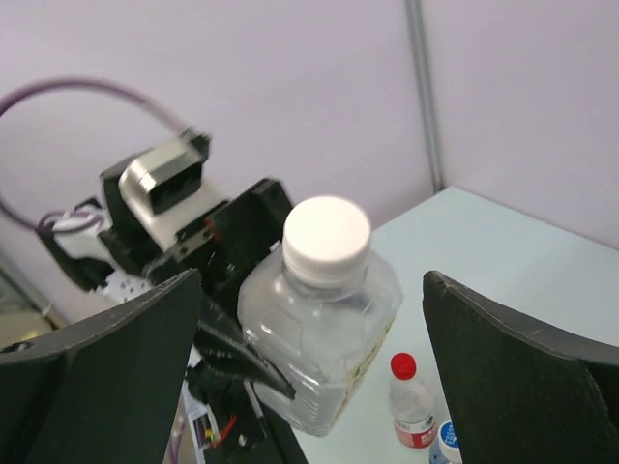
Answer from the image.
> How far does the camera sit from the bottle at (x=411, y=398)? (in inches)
~19.0 in.
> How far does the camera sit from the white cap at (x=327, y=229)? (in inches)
~6.5 in.
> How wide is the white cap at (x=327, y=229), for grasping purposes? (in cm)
~3.8 cm.
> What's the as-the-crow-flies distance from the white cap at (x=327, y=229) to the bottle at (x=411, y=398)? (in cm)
~40.1 cm.
